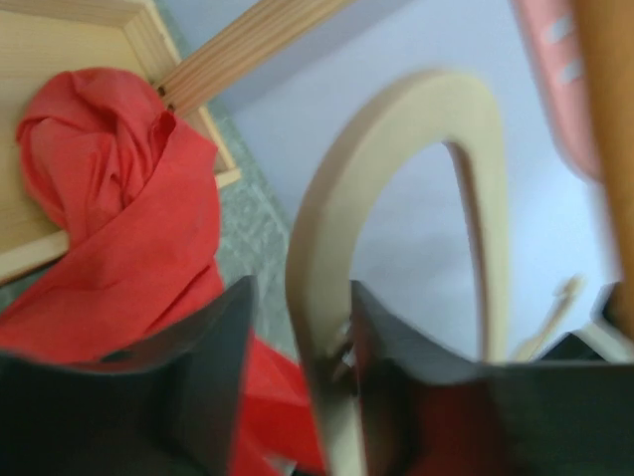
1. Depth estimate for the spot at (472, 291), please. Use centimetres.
65.2 cm or so.
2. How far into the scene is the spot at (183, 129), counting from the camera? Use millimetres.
About 347 mm from the camera.
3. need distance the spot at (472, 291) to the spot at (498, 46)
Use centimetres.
About 37.1 cm apart.
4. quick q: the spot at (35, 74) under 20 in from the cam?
Yes
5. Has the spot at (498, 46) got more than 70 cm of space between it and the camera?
No
